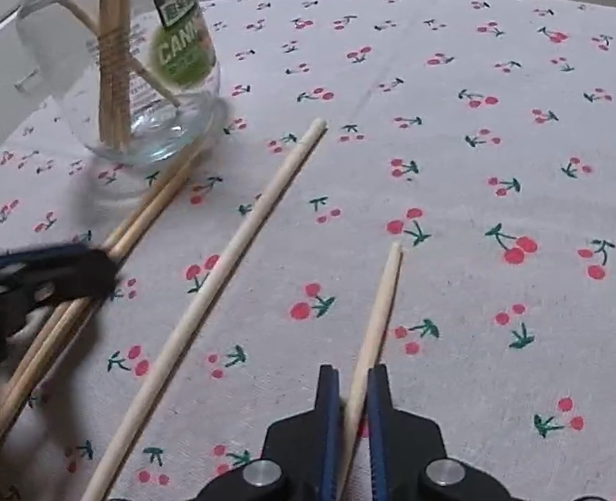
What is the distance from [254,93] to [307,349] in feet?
0.501

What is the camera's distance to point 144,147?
0.209m

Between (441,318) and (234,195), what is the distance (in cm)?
9.9

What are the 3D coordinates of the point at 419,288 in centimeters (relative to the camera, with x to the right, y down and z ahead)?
(3.4, 1.1, 14.2)

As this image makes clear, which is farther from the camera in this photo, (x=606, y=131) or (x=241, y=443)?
(x=606, y=131)

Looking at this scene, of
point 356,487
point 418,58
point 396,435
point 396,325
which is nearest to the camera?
point 396,435

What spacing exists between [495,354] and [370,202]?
73 mm

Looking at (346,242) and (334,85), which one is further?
(334,85)

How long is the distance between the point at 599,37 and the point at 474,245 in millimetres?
165

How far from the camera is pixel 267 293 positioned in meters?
0.156

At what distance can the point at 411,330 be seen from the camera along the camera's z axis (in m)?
0.134

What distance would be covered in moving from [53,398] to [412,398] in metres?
0.126

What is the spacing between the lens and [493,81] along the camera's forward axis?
0.652ft

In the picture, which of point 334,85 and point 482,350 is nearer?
point 482,350

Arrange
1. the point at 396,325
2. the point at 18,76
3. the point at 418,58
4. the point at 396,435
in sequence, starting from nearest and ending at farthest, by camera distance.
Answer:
the point at 396,435 → the point at 396,325 → the point at 418,58 → the point at 18,76

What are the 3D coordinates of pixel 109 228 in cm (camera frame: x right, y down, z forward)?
(-8.9, -1.0, 20.0)

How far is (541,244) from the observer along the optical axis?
0.140 m

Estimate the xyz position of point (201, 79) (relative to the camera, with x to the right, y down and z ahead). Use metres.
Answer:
(-0.050, -0.078, 0.204)

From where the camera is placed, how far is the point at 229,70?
26.5 centimetres

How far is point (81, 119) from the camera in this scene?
0.195 meters

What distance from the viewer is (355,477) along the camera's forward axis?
4.38 inches

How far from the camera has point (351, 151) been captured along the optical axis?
7.51 inches

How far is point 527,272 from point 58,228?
0.676 feet
